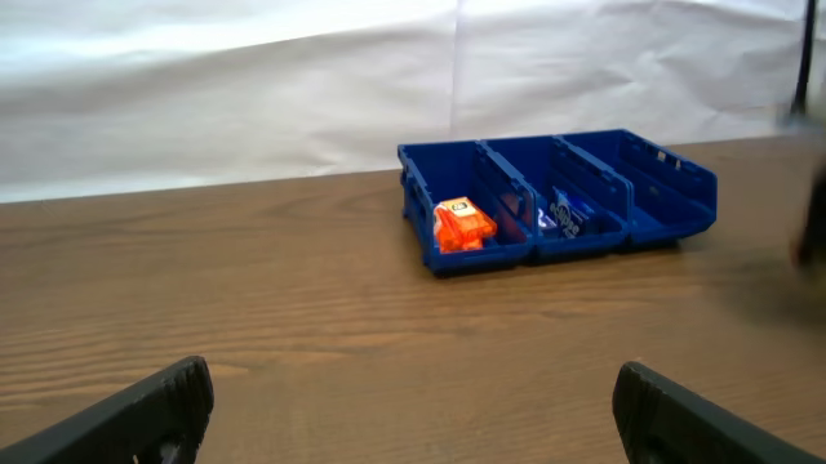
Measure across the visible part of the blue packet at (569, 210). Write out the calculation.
Actual size ≈ 4.2 cm
Endpoints: (551, 215), (590, 206)
Size in the image = √((590 − 551)² + (215 − 206)²) = 40 px
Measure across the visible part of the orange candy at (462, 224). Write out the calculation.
Actual size ≈ 5.7 cm
Endpoints: (434, 227), (492, 221)
Size in the image = √((492 − 434)² + (227 − 221)²) = 58 px
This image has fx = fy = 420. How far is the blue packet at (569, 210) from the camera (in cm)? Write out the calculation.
Distance from the camera = focal length × actual size ÷ size in the image = 420 × 4.2 ÷ 40 = 44.1 cm
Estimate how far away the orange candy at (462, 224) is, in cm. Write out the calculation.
Distance from the camera = focal length × actual size ÷ size in the image = 420 × 5.7 ÷ 58 = 41.3 cm
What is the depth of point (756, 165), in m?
0.641
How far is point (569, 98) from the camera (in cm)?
61.3
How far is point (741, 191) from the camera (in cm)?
55.9
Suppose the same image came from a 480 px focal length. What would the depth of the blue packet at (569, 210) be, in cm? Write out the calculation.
Distance from the camera = focal length × actual size ÷ size in the image = 480 × 4.2 ÷ 40 = 50.4 cm
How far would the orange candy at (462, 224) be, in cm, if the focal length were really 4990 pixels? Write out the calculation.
Distance from the camera = focal length × actual size ÷ size in the image = 4990 × 5.7 ÷ 58 = 490.4 cm
